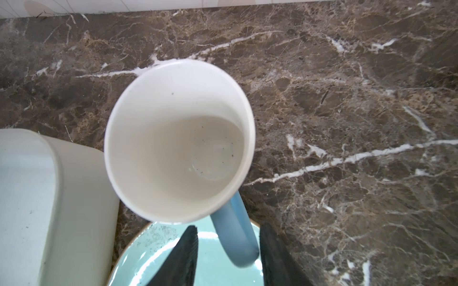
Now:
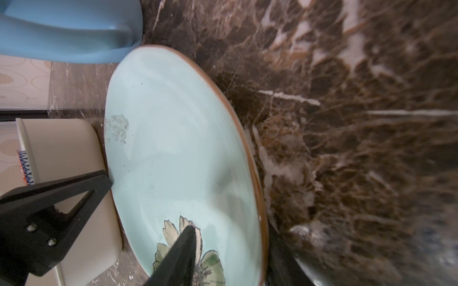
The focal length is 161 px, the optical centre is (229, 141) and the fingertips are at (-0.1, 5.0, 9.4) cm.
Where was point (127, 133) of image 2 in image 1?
[165, 244]
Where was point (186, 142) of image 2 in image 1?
out of view
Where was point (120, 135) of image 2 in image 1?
[155, 243]
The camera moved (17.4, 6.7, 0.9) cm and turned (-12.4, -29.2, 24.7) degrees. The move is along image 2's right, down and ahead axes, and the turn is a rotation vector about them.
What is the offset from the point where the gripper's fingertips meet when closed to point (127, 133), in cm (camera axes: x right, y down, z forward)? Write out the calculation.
In image 1: (165, 244)
Lens distortion: small
With the camera's turn undone = (165, 244) rotated by (12.4, 29.2, -24.7) degrees = (287, 199)
Shift in x = 287 - 127 = 160 px
Pixels from centre = 287 - 229 = 58 px
Depth = (focal length * move right - pixels from centre * move ahead) / shift = (161 * 17.4 - 58 * 0.9) / 160 = (2801.4 - 52.2) / 160 = 2749.2 / 160 = 17.2 cm
Right of the camera = (x - centre x) * depth / focal length = (127 - 229) * 17.2 / 161 = -10.9 cm
Down from the camera = (y - centre y) * depth / focal length = (133 - 141) * 17.2 / 161 = -0.9 cm
From the fingertips = (right, down, depth) - fingertips = (-10.9, -0.9, 17.2) - (-0.1, 5.0, 9.4) = (-10.8, -5.9, 7.8) cm
Between the fingers? no
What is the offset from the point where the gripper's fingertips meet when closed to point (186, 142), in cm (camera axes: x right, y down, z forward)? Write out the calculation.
In image 1: out of view, so can't triangulate
Depth: about 11.6 cm
Right of the camera = (x - centre x) * depth / focal length = (186 - 229) * 11.6 / 161 = -3.1 cm
Down from the camera = (y - centre y) * depth / focal length = (142 - 141) * 11.6 / 161 = 0.1 cm
From the fingertips = (right, down, depth) - fingertips = (-3.1, 0.1, 11.6) - (-0.1, 5.0, 9.4) = (-3.0, -4.9, 2.2) cm
Between the fingers? no
